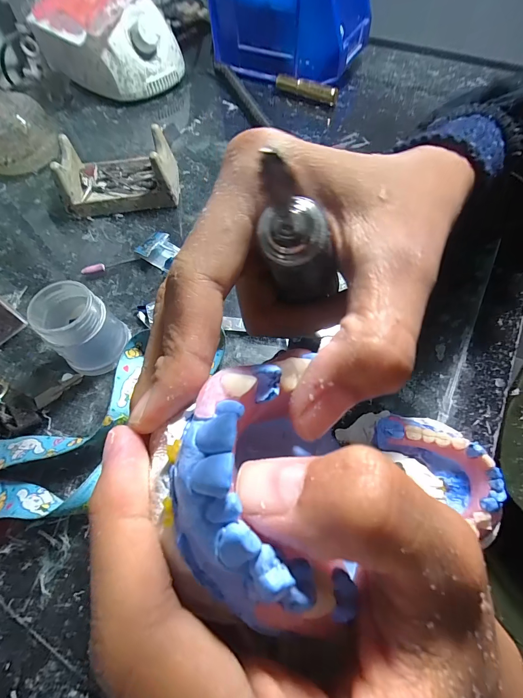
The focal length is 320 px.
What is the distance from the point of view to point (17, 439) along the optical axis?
196 mm

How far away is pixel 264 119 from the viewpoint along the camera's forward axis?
35.0 centimetres

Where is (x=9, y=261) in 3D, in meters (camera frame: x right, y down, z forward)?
(-0.211, -0.074, 0.272)

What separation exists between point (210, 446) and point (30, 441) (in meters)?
0.184

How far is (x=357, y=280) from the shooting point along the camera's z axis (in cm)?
8.8

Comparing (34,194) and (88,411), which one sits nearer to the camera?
(88,411)

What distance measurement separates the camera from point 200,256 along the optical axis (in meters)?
0.081

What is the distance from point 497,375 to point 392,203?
17.9 cm

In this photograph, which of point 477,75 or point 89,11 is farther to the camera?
point 477,75

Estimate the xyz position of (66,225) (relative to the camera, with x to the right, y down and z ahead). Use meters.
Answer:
(-0.176, -0.112, 0.291)

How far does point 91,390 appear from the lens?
215mm

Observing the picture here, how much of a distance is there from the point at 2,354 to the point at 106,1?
15.23 inches

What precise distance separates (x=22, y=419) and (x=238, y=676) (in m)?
0.203

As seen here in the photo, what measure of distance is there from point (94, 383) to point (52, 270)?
0.118 m

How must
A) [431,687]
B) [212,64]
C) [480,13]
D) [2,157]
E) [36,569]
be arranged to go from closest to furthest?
[431,687] < [36,569] < [2,157] < [212,64] < [480,13]

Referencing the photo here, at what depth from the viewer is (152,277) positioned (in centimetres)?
26.0

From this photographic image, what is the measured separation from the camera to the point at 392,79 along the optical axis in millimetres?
392

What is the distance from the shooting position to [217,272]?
8.2cm

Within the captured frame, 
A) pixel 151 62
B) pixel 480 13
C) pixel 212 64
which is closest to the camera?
pixel 151 62

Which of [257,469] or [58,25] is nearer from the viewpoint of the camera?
[257,469]

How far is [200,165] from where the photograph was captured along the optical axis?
0.328m

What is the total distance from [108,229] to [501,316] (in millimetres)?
327

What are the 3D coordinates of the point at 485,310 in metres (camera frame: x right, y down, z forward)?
(0.167, -0.029, 0.242)
